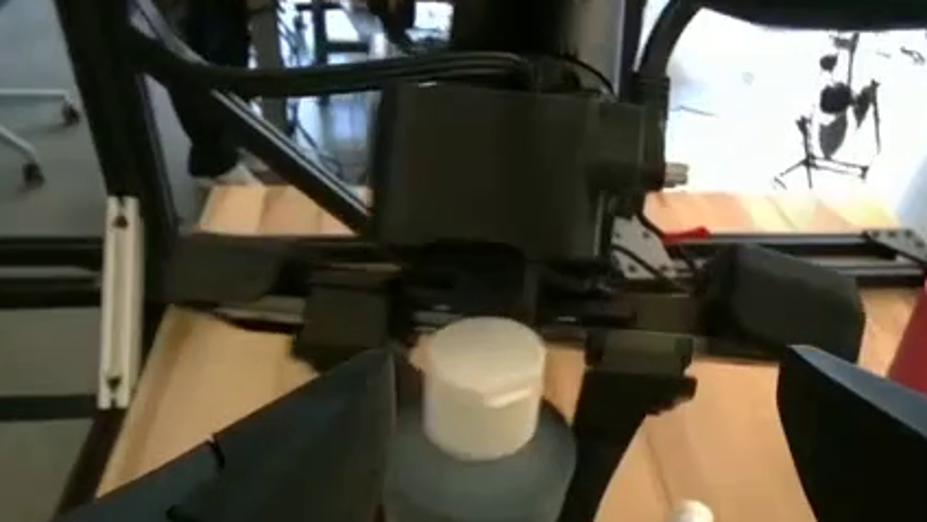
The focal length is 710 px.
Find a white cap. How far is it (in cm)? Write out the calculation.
Pixel: (485, 354)
Opposite edges: (483, 317), (483, 457)
Size in pixels = 457 - 317 = 140 px
True size ~ 3.1 cm
Distance from the camera = focal length * true size / size in pixels = 710 * 3.1 / 140 = 15.7 cm
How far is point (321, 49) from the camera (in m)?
2.715
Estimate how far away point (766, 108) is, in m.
3.103
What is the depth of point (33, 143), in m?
2.273
